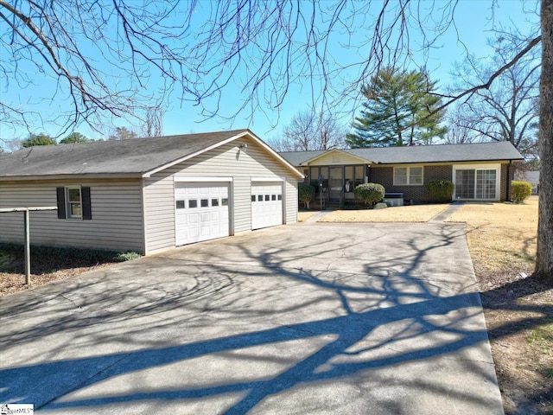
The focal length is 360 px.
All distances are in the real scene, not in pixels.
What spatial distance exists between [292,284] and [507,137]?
41.2 metres

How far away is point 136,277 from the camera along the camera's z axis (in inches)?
303

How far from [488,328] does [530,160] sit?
45951 mm

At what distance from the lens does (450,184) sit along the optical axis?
22.5 meters

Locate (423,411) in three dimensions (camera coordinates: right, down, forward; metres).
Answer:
(1.14, 1.58, 2.82)

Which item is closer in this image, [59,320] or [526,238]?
[59,320]

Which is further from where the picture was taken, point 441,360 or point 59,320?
point 59,320

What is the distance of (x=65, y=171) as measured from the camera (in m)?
11.0

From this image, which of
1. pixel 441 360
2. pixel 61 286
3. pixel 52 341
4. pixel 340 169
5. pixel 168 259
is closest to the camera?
pixel 441 360

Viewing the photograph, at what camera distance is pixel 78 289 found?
23.1 ft

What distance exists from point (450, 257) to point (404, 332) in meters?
4.94

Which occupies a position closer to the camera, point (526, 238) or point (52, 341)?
point (52, 341)

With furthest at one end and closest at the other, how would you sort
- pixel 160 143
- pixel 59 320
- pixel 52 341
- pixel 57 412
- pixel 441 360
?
pixel 160 143 > pixel 59 320 > pixel 52 341 > pixel 441 360 > pixel 57 412

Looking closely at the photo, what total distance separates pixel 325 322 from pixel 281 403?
1.89 meters

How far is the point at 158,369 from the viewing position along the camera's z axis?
143 inches

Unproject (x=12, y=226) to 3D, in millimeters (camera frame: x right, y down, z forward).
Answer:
(-9598, 707, 13234)

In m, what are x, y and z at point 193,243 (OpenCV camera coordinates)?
(-2.70, 1.16, 11.80)

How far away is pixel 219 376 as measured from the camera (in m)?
3.47

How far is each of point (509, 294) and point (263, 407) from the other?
4720 mm

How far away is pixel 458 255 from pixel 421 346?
5527 mm

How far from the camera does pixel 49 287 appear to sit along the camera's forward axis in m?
7.32

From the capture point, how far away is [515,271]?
277 inches

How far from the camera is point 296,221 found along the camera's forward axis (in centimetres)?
1781
